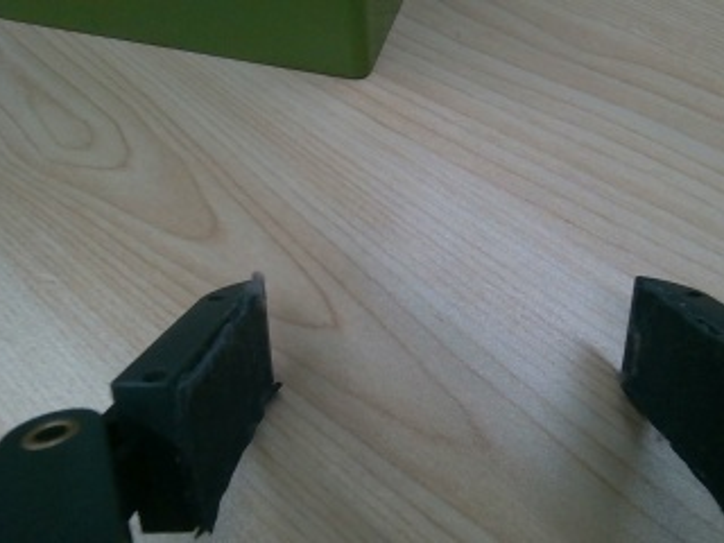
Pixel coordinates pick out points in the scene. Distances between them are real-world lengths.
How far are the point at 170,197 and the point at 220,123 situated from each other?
0.035 m

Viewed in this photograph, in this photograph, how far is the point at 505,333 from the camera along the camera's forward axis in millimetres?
133

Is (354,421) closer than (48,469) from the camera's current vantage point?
No

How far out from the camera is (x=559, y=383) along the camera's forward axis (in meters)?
0.125

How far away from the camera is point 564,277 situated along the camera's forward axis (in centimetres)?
14.0

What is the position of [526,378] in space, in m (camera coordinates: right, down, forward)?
(0.044, 0.028, 0.127)

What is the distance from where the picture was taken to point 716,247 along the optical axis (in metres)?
0.140

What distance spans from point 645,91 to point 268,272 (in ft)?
0.499

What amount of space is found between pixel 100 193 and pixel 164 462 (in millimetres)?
130

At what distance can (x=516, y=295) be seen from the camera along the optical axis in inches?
5.45

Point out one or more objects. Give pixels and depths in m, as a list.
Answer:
- green box [268,35]: 0.181 m

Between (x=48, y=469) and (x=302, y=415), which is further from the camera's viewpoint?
(x=302, y=415)

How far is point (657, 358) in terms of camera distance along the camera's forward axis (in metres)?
0.085

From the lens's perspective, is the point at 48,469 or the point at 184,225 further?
the point at 184,225

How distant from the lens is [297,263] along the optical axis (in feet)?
0.493

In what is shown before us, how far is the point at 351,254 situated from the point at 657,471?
0.099m

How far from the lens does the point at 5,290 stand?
0.155 m

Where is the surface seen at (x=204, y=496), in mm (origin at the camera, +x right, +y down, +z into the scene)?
(-22, 31, 71)
